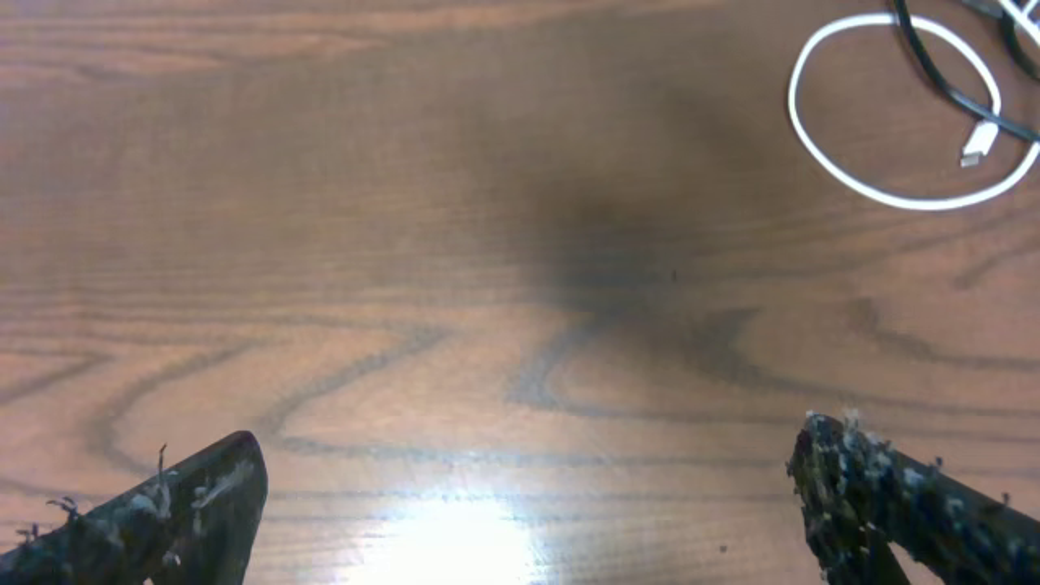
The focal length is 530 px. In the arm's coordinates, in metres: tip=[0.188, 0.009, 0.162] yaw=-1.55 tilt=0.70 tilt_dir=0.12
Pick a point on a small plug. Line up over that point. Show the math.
Small plug: pixel (979, 147)
Going straight down, the gripper lands at: (544, 453)
Error right in the picture: about 0.227 m
Error up in the picture: about 0.155 m
Picture right, in the arm's axes = (cos(yaw), sin(yaw)) = (cos(-1.55), sin(-1.55)) = (0.021, -1.000)
Picture up, in the arm's axes = (-sin(yaw), cos(yaw)) = (1.000, 0.021)
Move = error right * picture right + error up * picture up = 0.227 * (0.021, -1.000) + 0.155 * (1.000, 0.021) = (0.160, -0.224) m
Target = tip + move = (0.188, 0.009) + (0.160, -0.224) = (0.348, -0.215) m
Length of the move = sqrt(0.160^2 + (-0.224)^2) = 0.275 m
Lined up already (within 0.02 m)? 0.275 >= 0.02, so no
